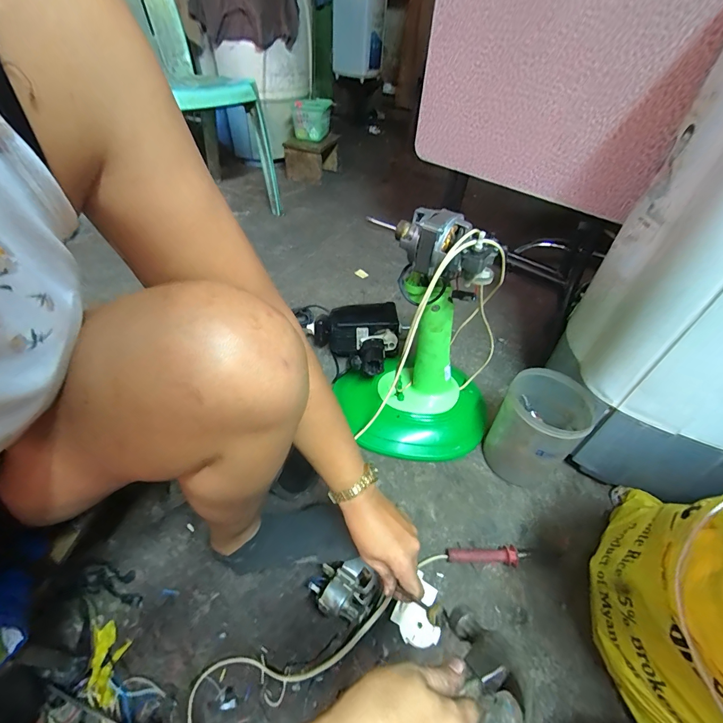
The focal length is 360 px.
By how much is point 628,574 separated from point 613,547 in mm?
54

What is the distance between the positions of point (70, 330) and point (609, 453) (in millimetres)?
765

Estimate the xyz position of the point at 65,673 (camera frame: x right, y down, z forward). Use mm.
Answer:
(-363, 382, 446)

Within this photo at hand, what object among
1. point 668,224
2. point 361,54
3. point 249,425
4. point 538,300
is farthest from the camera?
point 361,54

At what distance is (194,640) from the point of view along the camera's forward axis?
0.476 meters

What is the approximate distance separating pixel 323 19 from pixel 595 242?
211.8cm

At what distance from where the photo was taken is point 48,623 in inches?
18.86

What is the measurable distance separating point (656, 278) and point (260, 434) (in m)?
0.593

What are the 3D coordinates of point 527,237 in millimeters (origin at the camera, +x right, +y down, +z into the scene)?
(627, -469, 1376)

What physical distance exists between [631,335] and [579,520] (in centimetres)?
33.0

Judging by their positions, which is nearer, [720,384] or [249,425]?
[249,425]

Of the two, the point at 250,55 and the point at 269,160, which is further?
the point at 250,55

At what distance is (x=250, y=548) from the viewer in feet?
1.561

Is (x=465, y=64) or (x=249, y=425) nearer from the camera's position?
(x=249, y=425)

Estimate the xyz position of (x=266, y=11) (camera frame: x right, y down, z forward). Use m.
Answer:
(-0.351, -1.287, 1.342)

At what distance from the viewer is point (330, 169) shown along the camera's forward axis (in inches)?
70.50

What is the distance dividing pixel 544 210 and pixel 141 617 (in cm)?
145.8

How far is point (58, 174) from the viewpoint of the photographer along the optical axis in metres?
0.181

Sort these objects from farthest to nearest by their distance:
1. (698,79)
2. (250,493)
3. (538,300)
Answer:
(538,300), (698,79), (250,493)

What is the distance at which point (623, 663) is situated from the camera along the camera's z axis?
43.1 centimetres

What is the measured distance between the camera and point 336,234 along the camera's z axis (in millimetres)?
1345

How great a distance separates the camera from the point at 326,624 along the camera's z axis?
503mm

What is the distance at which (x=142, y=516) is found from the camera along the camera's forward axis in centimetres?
59.4
